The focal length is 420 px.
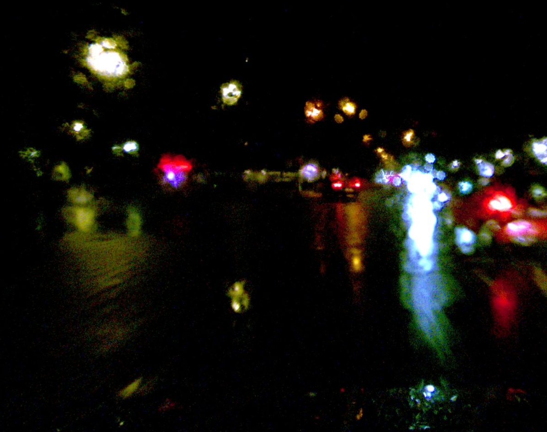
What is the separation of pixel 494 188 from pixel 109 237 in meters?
10.9

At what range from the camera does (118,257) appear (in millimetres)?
9437

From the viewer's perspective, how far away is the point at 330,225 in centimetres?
1336

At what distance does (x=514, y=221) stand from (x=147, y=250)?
787 cm

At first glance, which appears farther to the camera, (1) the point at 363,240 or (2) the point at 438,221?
(2) the point at 438,221

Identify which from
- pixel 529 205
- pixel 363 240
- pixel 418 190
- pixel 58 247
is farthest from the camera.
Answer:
pixel 418 190

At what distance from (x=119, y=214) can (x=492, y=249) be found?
17699 mm

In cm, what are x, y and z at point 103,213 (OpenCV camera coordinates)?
(-806, -24, 2240)

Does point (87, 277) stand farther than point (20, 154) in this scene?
No

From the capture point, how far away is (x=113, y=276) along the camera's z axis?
25.5 ft

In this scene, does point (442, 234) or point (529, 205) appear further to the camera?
point (442, 234)

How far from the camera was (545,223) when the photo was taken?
619cm

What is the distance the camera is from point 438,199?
19563 millimetres

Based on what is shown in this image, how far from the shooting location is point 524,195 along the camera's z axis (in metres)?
6.27

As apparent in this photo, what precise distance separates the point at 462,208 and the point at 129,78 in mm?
73147

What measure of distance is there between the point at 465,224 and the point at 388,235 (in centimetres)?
232

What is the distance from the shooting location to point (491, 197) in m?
6.96

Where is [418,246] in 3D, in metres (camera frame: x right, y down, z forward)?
(3.05, 0.68, 8.51)

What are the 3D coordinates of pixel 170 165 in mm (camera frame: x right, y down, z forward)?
(-15282, -7853, 66973)

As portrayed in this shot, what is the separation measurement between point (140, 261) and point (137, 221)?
10.1m

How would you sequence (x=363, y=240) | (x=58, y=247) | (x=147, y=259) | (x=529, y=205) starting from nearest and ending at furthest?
1. (x=529, y=205)
2. (x=147, y=259)
3. (x=363, y=240)
4. (x=58, y=247)

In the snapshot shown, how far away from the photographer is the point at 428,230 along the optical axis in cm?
1066

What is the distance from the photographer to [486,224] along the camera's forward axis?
6632 millimetres
